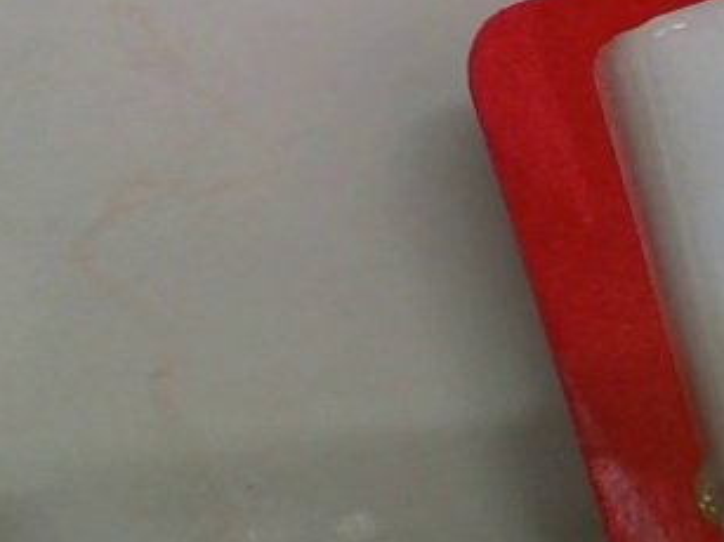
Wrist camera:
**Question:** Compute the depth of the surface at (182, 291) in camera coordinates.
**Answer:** About 111 mm

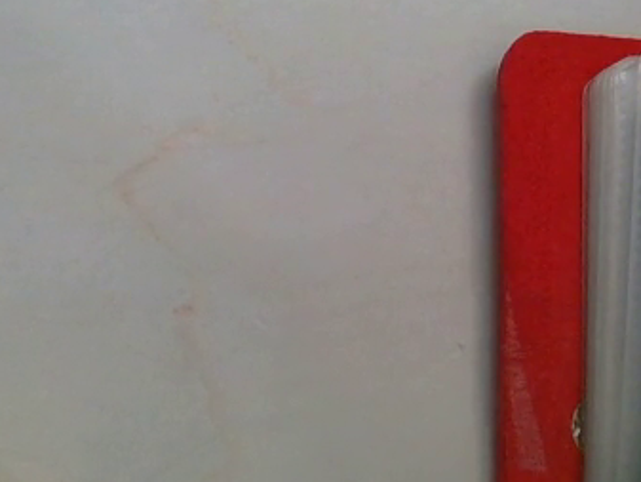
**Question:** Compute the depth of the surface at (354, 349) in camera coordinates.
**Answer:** About 97 mm

